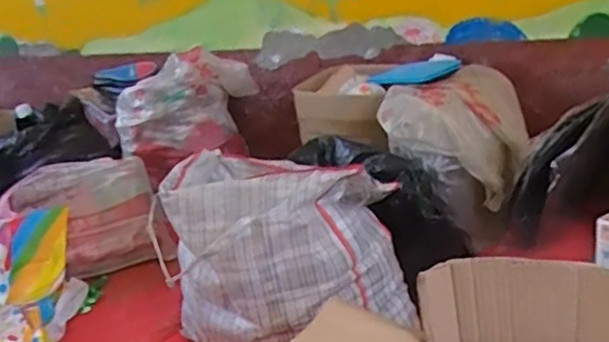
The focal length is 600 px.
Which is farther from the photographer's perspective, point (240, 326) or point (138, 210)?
point (138, 210)

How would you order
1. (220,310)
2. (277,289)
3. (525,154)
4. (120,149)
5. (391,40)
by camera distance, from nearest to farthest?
(277,289)
(220,310)
(525,154)
(391,40)
(120,149)

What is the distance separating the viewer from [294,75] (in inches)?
91.76

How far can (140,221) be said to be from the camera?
1811mm

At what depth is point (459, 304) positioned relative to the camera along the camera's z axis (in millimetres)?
732

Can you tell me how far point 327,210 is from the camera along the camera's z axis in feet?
3.75

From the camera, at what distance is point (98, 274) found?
5.966 feet

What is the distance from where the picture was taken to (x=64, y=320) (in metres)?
1.60

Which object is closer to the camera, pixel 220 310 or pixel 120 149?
pixel 220 310

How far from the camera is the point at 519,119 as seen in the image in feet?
6.19

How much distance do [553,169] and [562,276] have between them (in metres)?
0.79

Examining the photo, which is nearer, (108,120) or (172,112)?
(172,112)

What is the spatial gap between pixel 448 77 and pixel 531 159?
1.268 ft

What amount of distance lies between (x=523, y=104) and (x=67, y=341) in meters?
1.50

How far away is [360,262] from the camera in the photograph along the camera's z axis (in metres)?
1.18

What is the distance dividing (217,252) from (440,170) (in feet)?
2.46

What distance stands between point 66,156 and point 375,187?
1.58 metres

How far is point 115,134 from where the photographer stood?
98.60 inches

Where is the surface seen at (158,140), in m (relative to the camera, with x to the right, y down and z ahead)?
(-0.545, -0.113, 2.236)

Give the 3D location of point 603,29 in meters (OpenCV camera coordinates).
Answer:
(0.875, -0.414, 1.757)

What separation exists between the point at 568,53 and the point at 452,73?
365mm

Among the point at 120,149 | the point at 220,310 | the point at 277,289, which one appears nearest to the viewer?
the point at 277,289

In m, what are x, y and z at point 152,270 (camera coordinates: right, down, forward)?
(-0.463, 0.304, 1.826)
